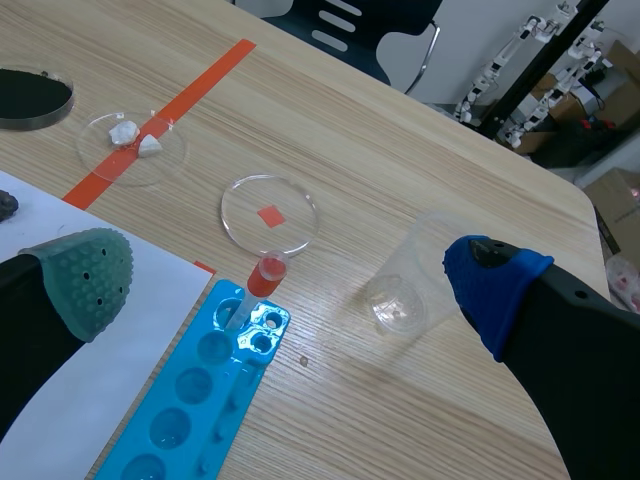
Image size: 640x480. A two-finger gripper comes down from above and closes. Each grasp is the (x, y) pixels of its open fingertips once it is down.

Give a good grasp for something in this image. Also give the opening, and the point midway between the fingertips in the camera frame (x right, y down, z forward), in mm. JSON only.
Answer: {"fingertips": [[96, 146], [152, 130]], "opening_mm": 51, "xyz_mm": [-184, -91, 354]}

